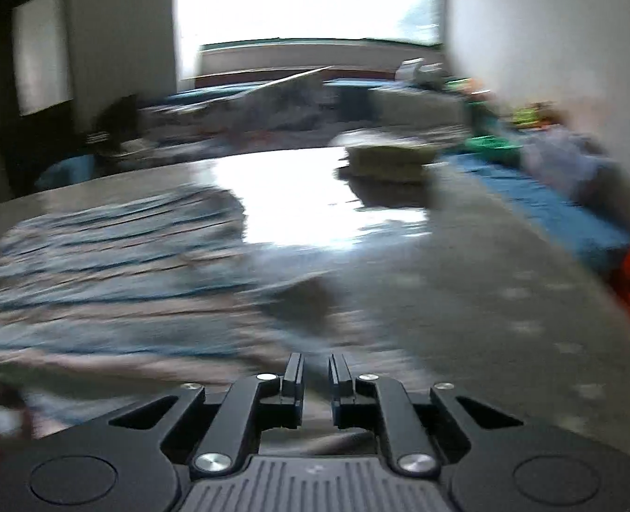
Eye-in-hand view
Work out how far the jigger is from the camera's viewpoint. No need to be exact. Not in the image.
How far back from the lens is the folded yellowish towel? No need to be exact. Around 0.5 metres.
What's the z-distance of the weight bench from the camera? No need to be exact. Not in this picture.
